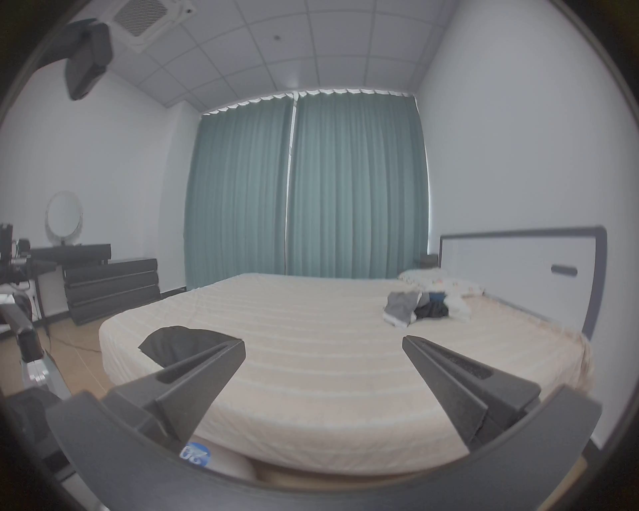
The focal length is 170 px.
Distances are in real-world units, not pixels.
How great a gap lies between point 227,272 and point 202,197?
3.775 feet

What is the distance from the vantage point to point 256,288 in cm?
119.1

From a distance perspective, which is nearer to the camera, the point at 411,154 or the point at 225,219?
the point at 411,154

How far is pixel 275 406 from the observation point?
28.7 centimetres

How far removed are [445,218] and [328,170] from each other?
1.37 meters

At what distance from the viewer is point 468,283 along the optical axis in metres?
0.95

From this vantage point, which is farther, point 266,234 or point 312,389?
point 266,234

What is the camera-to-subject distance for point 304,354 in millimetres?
482

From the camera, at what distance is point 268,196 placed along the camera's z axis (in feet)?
6.58

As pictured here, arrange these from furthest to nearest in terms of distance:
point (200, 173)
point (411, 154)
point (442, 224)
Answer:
point (200, 173) → point (411, 154) → point (442, 224)

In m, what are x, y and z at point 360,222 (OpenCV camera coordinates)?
(0.471, -0.376, 1.912)

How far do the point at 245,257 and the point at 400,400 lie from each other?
7.079 feet

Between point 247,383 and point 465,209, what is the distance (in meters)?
1.74

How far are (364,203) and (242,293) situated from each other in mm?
1562

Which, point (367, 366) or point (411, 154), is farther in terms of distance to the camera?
point (411, 154)

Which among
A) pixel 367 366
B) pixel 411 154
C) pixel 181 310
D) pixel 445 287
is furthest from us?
pixel 411 154

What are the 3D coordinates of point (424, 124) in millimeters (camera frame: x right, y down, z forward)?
(1332, -1649, 1633)

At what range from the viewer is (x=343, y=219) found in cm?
192.9

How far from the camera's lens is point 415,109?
5.569 ft

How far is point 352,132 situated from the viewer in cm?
183.3

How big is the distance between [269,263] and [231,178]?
4.141 feet

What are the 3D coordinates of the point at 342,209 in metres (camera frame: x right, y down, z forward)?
(0.264, -0.525, 1.921)

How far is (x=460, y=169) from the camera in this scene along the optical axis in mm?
1136
